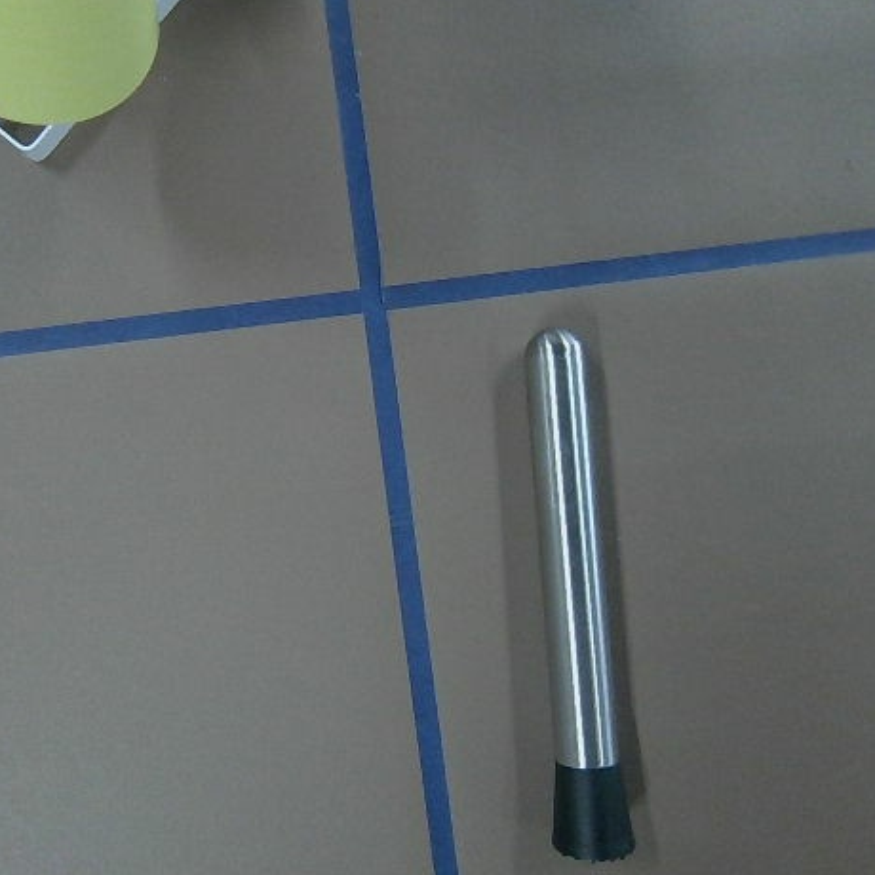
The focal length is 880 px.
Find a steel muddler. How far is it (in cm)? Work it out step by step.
Pixel: (577, 602)
Opposite edges: (565, 330), (594, 860)
Size in the image = √((594 − 565)² + (860 − 330)²) = 531 px
Real size ≈ 21.4 cm
Distance from the camera = focal length × real size ÷ size in the image = 880 × 21.4 ÷ 531 = 35.5 cm
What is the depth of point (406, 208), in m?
0.36
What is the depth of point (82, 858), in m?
0.36
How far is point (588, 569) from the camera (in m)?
0.36
